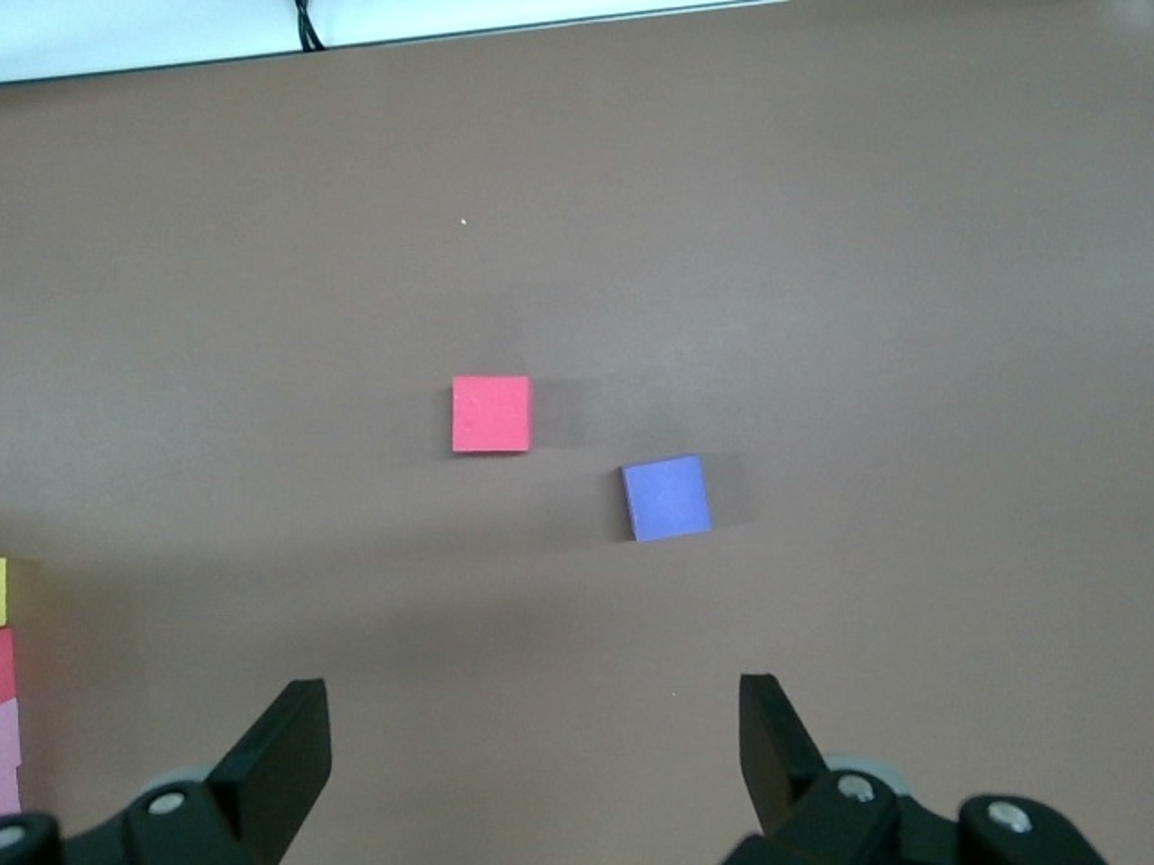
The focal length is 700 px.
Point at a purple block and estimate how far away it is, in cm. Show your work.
Position in the image: (668, 487)
Opposite edges: (660, 460), (674, 536)
Span in the image = √((674 − 660)² + (536 − 460)²) = 77 px
Physical span ≈ 6.1 cm
Depth = focal length × physical span ÷ span in the image = 700 × 6.1 ÷ 77 = 55.5 cm
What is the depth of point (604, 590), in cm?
60.9
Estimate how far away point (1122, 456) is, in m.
0.608
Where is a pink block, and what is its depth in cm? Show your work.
Position in the image: (491, 404)
Opposite edges: (453, 414), (531, 414)
Span in the image = 531 − 453 = 78 px
Physical span ≈ 6.1 cm
Depth = focal length × physical span ÷ span in the image = 700 × 6.1 ÷ 78 = 54.7 cm
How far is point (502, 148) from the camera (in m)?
0.608
